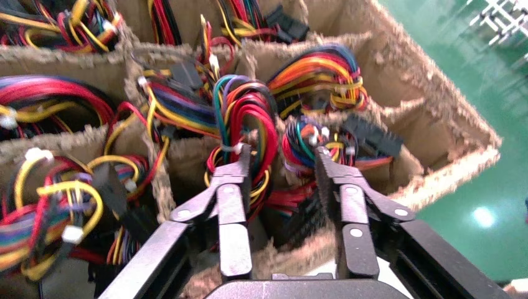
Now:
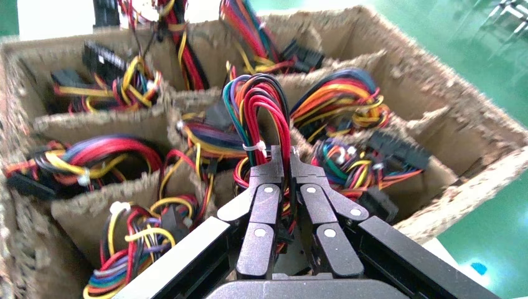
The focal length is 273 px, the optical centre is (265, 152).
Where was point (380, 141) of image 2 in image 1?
[355, 125]
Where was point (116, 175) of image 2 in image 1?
[59, 125]
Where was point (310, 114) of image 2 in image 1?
[287, 88]
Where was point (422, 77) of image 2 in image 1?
[404, 66]
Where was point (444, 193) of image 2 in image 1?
[410, 183]
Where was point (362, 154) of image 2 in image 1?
[336, 137]
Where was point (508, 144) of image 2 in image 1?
[474, 141]
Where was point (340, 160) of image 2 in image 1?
[313, 141]
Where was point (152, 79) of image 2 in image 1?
[111, 20]
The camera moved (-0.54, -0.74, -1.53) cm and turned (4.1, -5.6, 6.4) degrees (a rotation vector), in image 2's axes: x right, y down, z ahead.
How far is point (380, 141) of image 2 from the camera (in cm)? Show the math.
Match in image 1: (355, 125)
Lens distortion: small
Corrected for the turn = (355, 125) rotated by (-4.1, 5.6, -6.4) degrees = (382, 132)
Disparity in y = 132 − 141 = -9 px, too small to triangulate
Depth by eye ≈ 23.0 cm
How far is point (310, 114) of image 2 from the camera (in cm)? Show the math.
Match in image 1: (287, 88)
Lens distortion: small
Corrected for the turn = (287, 88) rotated by (-4.1, 5.6, -6.4) degrees = (307, 104)
Disparity in y = 104 − 114 = -10 px
Pixels from centre = 104 − 152 = -48 px
Depth = (focal length × move down − pixels from centre × move ahead) / disparity = (273 × (-0.74) − (-48) × (-1.53)) / (-10) = (-202.02 − 73.44) / (-10) = -275.46 / (-10) = 27.5 cm
